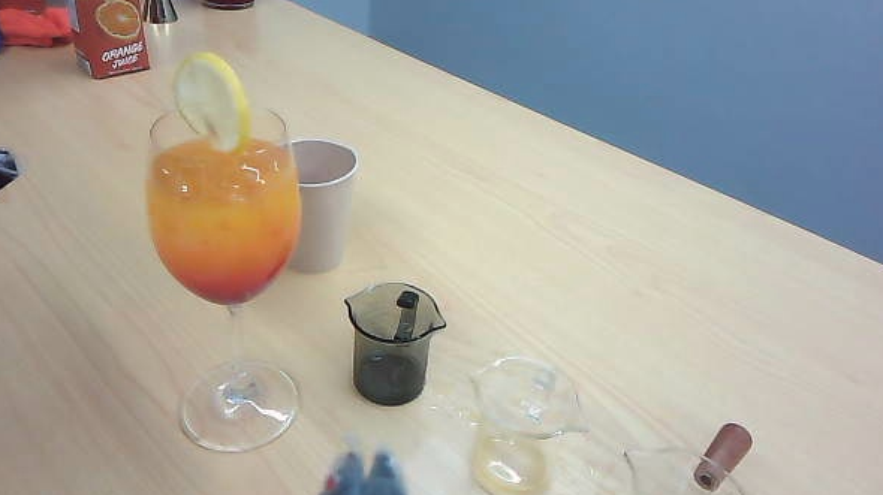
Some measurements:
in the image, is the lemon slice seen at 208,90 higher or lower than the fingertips In the image, the lemon slice seen at 208,90 appears higher than the fingertips.
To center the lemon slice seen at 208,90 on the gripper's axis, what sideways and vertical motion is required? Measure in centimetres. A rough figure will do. Move 11 centimetres left and 5 centimetres down.
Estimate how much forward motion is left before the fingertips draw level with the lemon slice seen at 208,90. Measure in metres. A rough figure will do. Looks like 0.27 metres.
